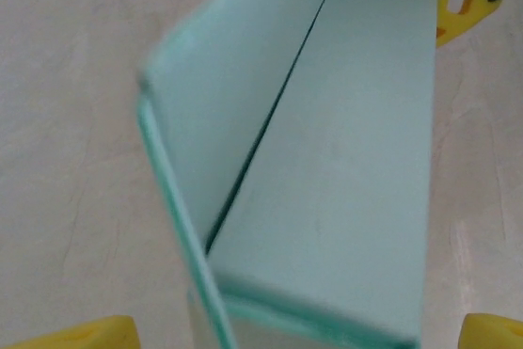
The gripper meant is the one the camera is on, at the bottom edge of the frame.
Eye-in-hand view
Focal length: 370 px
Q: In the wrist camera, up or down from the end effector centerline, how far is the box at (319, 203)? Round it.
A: 4 cm up in the wrist view.
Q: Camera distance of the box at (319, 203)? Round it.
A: Roughly 7 cm.
